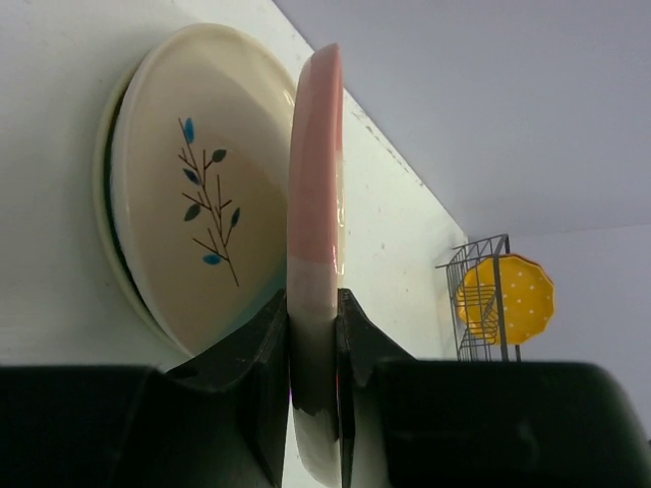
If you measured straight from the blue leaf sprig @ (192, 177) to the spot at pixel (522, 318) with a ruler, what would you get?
31.1 in

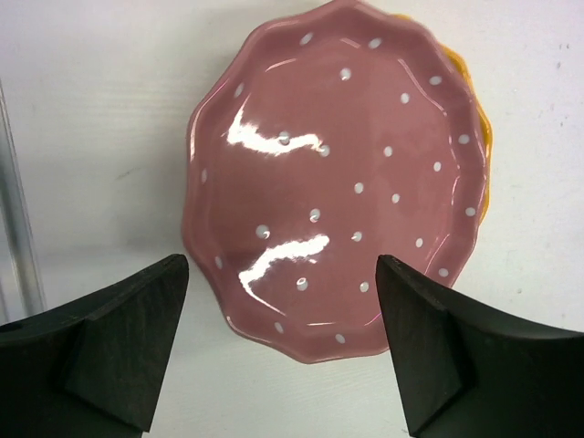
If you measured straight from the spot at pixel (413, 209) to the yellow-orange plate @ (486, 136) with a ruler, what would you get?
2.7 in

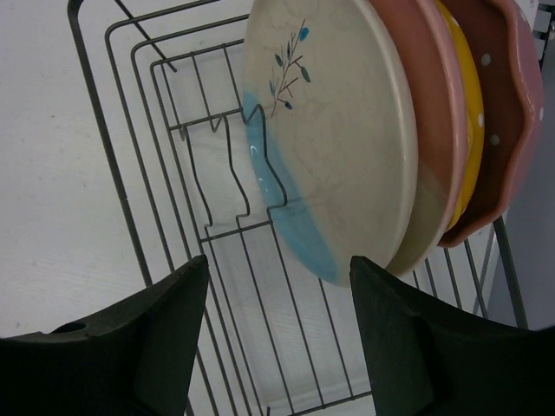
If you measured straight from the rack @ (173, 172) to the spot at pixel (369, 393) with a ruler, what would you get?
12.0 in

